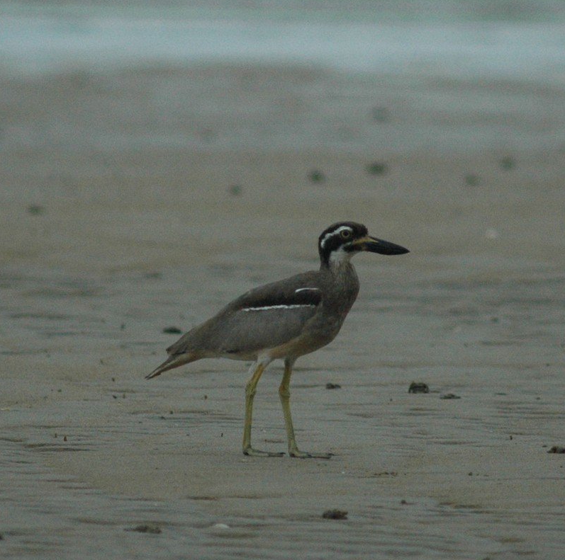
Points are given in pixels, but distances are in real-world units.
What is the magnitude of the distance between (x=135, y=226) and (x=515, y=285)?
641 cm

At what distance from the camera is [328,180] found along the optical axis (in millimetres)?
40950

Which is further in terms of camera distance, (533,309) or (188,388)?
(533,309)

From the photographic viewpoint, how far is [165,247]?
32453mm

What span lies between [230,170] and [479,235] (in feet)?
28.0

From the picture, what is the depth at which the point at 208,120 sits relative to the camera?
51.9 metres

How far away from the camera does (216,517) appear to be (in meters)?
16.1

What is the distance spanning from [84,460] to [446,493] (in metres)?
2.16

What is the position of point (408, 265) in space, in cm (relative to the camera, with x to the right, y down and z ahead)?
(117, -14, 3135)

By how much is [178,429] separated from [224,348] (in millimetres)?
667

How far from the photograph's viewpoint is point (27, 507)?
637 inches

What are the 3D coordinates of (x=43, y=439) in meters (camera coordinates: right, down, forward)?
(-1.34, 0.89, 18.91)

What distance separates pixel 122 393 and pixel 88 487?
447cm

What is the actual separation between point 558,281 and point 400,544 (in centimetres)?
1462

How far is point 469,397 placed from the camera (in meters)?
21.4

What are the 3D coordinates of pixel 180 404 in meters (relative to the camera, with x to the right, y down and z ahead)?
(-0.64, 0.78, 21.12)

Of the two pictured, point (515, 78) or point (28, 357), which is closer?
point (28, 357)

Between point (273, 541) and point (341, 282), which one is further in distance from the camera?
point (341, 282)

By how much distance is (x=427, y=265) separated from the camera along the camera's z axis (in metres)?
31.2

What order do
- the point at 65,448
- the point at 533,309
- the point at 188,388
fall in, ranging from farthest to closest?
1. the point at 533,309
2. the point at 188,388
3. the point at 65,448

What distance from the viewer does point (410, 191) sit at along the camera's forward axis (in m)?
39.5

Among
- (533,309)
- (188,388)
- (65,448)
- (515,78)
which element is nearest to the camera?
(65,448)

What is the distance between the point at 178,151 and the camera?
149ft
